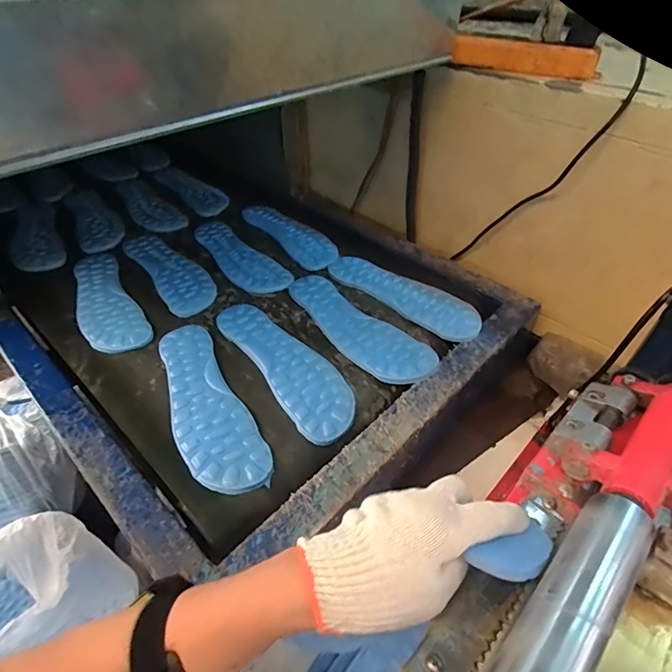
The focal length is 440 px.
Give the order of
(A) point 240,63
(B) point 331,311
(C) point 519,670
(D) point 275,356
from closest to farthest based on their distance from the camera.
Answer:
(C) point 519,670 < (A) point 240,63 < (D) point 275,356 < (B) point 331,311

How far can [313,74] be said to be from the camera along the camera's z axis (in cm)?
44.8

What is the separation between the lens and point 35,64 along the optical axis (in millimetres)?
366

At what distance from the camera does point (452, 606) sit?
28.2 cm

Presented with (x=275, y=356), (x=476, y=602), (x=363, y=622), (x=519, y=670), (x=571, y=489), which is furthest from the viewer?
(x=275, y=356)

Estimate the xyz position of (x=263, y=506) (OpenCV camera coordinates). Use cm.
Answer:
(-7.0, 16.6, 42.9)

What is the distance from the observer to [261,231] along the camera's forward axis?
837 millimetres

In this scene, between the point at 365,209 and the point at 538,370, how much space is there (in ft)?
1.403

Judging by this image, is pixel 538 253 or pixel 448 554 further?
pixel 538 253

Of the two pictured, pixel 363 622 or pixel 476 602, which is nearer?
pixel 363 622

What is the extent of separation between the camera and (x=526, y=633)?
23.1 cm

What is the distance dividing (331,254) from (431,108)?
0.265 meters

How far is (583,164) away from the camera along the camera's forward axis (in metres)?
0.547

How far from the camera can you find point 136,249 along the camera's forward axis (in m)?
0.757

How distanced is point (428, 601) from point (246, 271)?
55.4 cm

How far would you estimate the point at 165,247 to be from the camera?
0.761m

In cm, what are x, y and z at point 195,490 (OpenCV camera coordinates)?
(-14.4, 15.8, 45.0)

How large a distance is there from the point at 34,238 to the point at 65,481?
43.4cm

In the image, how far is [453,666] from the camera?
258mm

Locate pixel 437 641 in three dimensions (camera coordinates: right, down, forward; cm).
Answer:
(6.1, 18.4, 26.7)

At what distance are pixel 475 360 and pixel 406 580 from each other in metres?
0.365

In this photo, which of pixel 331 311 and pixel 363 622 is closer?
pixel 363 622

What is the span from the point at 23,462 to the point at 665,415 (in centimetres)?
94.9
